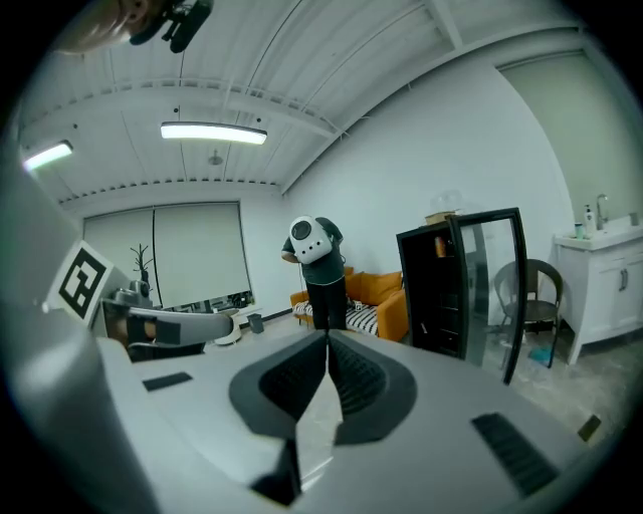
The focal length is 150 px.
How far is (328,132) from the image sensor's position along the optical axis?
1.76 meters

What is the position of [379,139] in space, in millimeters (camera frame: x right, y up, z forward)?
(647, 1412, 1507)

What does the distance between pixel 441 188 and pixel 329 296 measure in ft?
4.77

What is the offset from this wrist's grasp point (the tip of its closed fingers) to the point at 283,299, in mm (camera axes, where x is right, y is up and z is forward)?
(-870, -866, 2971)

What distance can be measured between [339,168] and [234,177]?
2.07 m

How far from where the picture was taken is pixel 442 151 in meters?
1.03

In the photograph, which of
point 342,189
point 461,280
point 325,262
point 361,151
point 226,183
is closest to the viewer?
point 461,280

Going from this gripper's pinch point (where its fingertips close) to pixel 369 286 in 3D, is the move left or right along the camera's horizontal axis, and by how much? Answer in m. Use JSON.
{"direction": "right", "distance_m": 0.499}

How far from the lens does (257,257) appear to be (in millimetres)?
2900

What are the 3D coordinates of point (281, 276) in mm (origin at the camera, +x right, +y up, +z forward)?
(-920, -432, 3123)

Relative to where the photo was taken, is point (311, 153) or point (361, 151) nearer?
point (361, 151)

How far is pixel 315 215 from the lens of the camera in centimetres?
262.0

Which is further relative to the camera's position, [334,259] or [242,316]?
[242,316]

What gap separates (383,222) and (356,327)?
1165mm

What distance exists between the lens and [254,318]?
2.19 metres

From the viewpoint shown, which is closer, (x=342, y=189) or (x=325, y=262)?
(x=325, y=262)

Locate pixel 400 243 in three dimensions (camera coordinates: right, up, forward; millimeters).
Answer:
(432, 74, 825)

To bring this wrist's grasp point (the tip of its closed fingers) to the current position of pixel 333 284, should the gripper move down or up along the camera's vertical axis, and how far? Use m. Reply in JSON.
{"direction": "down", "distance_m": 0.205}

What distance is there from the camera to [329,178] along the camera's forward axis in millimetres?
2269

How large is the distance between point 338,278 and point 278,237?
2247 mm

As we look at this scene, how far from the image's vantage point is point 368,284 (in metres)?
1.67

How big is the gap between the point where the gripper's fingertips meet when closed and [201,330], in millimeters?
111

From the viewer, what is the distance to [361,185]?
181.8cm

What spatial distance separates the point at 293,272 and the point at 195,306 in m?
2.08

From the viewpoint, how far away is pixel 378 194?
65.13 inches

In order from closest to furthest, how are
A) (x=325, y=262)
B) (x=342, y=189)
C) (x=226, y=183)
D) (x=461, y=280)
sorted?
(x=461, y=280) → (x=325, y=262) → (x=342, y=189) → (x=226, y=183)

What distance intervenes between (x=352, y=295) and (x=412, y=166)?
159.1 cm
